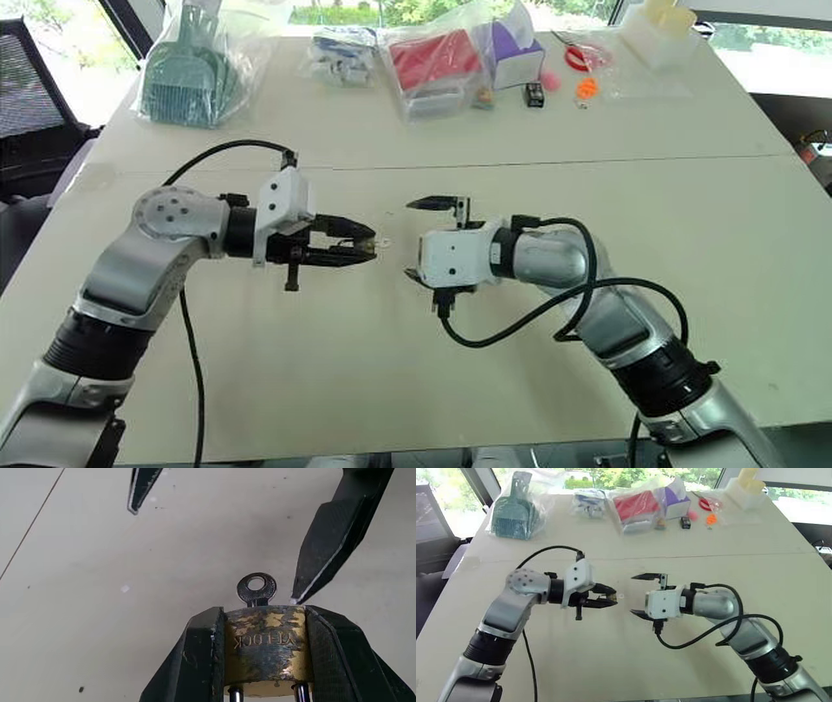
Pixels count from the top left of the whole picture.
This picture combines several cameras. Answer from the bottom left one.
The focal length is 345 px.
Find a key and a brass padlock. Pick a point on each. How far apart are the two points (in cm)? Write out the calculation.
Key: at (256, 590), depth ≈ 10.6 cm
Brass padlock: at (265, 653), depth ≈ 8.8 cm
Gap in the image plane ≈ 1.6 cm
Depth gap = 10.6 − 8.8 = 1.8 cm
Distance = √(gap in the image plane² + depth gap²) = √(1.6² + 1.8²) = 2.4 cm
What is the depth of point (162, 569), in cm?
22.6
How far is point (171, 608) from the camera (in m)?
0.207
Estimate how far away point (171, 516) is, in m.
0.256
